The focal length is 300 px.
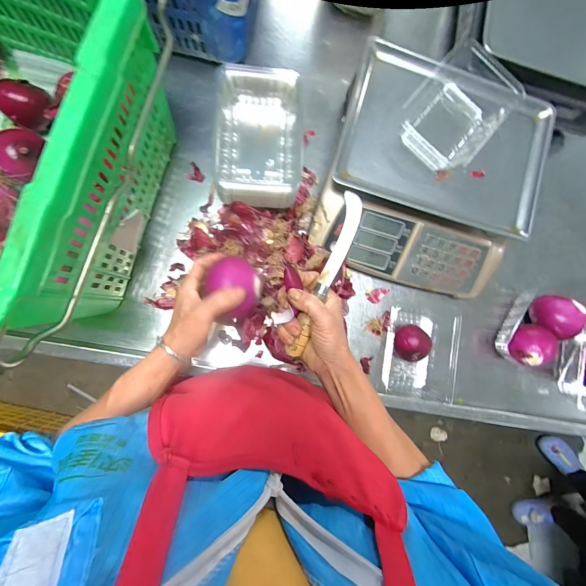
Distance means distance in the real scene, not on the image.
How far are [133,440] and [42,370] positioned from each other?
1.297m

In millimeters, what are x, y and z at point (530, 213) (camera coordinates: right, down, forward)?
(374, -125, 479)

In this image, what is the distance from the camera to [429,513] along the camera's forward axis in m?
0.279

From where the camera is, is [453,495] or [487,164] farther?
[487,164]

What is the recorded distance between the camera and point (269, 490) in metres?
0.199

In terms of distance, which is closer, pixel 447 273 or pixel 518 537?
pixel 447 273

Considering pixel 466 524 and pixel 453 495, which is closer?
pixel 466 524

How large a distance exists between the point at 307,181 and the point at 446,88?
0.260m

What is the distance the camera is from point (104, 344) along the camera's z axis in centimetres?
51.0

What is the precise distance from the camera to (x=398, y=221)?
511mm

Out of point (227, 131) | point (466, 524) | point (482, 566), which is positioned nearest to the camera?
point (482, 566)

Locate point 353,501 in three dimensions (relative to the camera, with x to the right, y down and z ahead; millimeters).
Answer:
(43, 148, 216)

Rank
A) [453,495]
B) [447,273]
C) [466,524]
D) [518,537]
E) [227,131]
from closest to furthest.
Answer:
1. [466,524]
2. [453,495]
3. [227,131]
4. [447,273]
5. [518,537]

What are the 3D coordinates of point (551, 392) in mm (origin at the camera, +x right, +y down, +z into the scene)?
(511, 197, 602)

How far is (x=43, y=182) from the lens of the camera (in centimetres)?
24.8

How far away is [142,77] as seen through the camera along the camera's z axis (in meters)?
0.360

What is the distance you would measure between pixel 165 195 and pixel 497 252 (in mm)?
583

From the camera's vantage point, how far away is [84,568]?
137mm

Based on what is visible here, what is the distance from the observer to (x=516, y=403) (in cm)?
61.2

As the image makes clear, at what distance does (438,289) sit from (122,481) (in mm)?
535

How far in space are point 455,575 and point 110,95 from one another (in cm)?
47.6

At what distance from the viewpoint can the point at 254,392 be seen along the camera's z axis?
312mm
